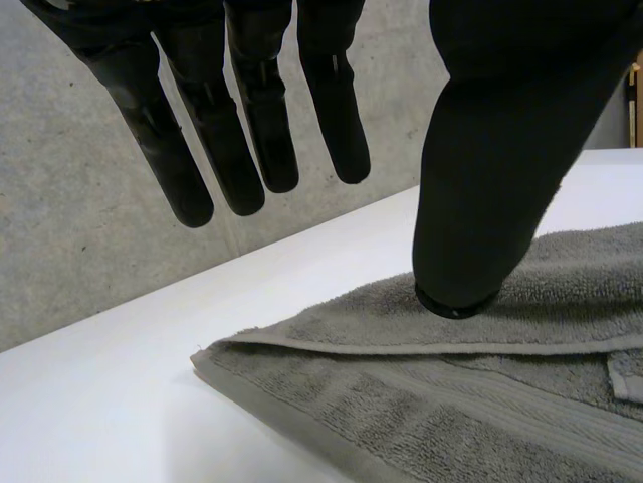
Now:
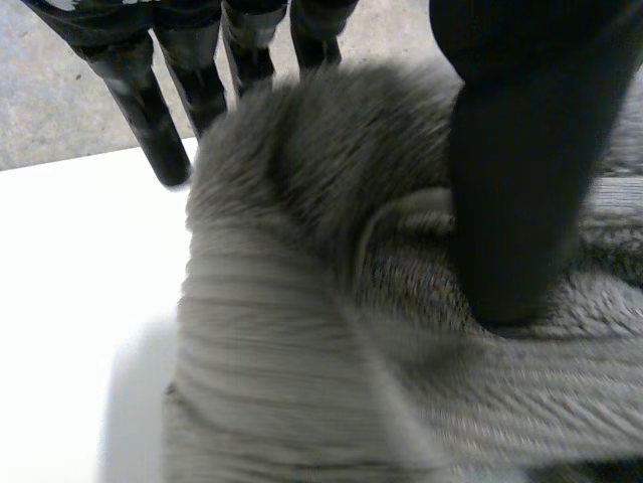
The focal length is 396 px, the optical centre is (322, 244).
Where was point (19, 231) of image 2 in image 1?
[40, 408]
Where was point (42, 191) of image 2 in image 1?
[59, 360]
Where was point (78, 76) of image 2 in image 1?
[84, 248]
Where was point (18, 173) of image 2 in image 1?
[36, 345]
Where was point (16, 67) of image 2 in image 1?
[31, 253]
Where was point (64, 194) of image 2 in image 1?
[79, 360]
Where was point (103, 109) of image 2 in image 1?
[108, 270]
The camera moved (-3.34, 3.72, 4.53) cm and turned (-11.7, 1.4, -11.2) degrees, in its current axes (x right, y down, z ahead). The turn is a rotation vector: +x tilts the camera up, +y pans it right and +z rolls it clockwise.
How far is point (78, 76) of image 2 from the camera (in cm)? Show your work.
In image 1: (84, 248)
Lens distortion: small
Corrected for the turn = (84, 248) rotated by (11.7, -1.4, 11.2) degrees = (75, 116)
Parallax in y = 116 - 76 = 40 px
Pixels from centre = 116 - 244 = -128 px
Depth = (focal length × move down - pixels from centre × move ahead) / parallax = (396 × 3.72 - (-128) × 4.53) / 40 = (1473.12 - (-579.84)) / 40 = 2052.96 / 40 = 51.3 cm
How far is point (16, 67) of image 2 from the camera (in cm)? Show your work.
In image 1: (31, 253)
Lens distortion: small
Corrected for the turn = (31, 253) rotated by (11.7, -1.4, 11.2) degrees = (18, 110)
Parallax in y = 110 - 67 = 43 px
Pixels from centre = 110 - 244 = -134 px
Depth = (focal length × move down - pixels from centre × move ahead) / parallax = (396 × 3.72 - (-134) × 4.53) / 43 = (1473.12 - (-607.02)) / 43 = 2080.14 / 43 = 48.4 cm
